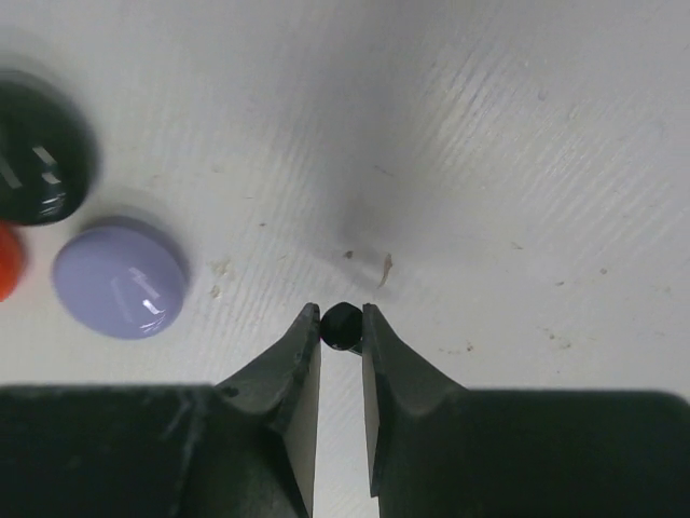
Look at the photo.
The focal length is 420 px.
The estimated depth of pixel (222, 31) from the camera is 0.128 m.
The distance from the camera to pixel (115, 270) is 0.153 m.
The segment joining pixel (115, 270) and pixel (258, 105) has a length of 0.079 m.
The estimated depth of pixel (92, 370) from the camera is 0.209 m.
